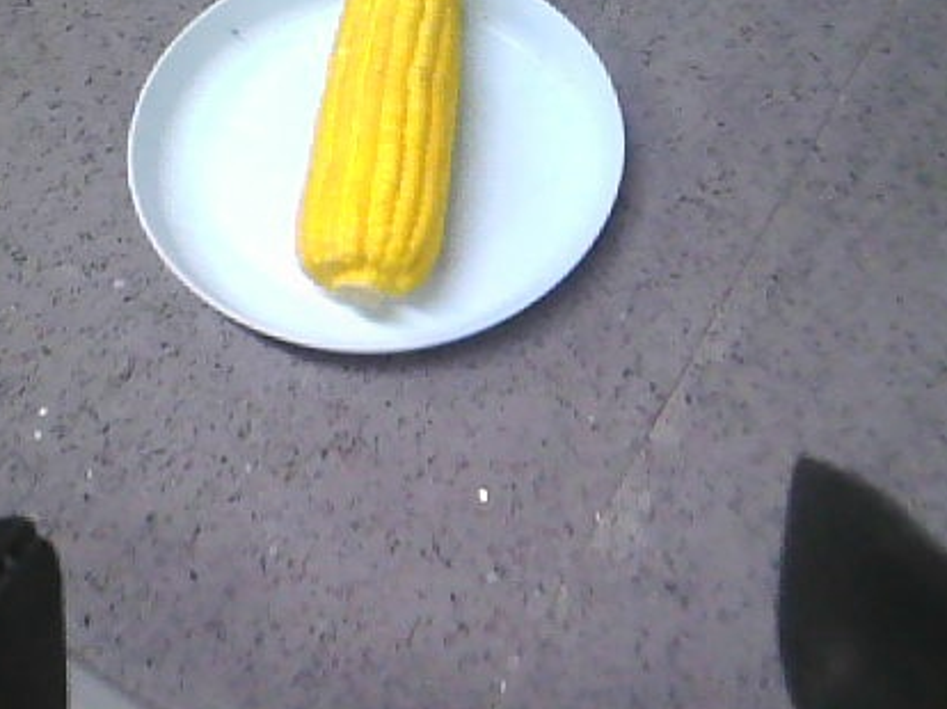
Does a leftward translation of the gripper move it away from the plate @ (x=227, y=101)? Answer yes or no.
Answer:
No
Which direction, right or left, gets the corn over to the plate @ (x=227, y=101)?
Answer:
left
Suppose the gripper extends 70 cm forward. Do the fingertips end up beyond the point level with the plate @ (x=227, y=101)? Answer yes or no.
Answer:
Yes
